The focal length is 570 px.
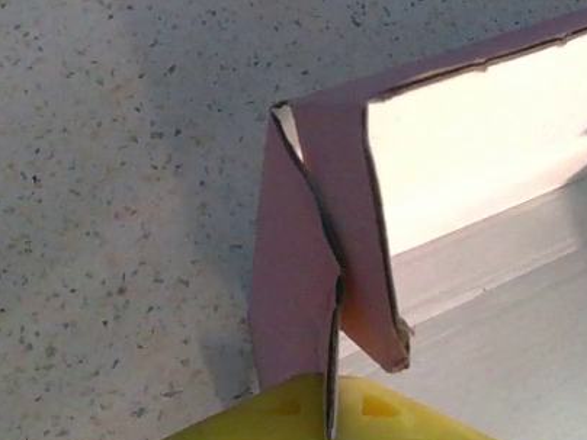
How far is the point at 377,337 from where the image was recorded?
8.9 cm

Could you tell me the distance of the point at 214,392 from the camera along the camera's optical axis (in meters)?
0.195

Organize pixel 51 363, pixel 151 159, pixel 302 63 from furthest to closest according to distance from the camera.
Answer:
pixel 302 63 > pixel 151 159 > pixel 51 363

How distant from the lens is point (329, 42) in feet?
0.774

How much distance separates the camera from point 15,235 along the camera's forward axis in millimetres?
197

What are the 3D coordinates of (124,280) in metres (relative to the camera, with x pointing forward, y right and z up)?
(0.199, -0.058, -0.021)

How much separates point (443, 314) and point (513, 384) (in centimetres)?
3.8

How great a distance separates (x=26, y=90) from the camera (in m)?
0.210

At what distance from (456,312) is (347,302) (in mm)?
139

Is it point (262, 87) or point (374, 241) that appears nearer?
point (374, 241)

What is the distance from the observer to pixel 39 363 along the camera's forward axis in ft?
0.619

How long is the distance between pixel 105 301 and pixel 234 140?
0.246 ft

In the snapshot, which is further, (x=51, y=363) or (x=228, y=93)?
(x=228, y=93)

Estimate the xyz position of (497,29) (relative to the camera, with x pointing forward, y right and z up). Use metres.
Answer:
(0.252, 0.094, 0.088)

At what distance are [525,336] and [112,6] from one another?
20.9 centimetres

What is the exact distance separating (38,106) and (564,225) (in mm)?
215

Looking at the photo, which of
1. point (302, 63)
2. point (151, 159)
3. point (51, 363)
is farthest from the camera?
point (302, 63)

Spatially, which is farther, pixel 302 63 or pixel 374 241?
pixel 302 63

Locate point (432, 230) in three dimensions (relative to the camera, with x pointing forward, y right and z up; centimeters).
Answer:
(21.0, 5.2, -0.4)

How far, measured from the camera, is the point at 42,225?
20.0cm

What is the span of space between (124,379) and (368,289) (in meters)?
0.132

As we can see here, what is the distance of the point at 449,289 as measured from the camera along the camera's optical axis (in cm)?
22.0

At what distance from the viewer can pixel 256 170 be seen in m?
0.217
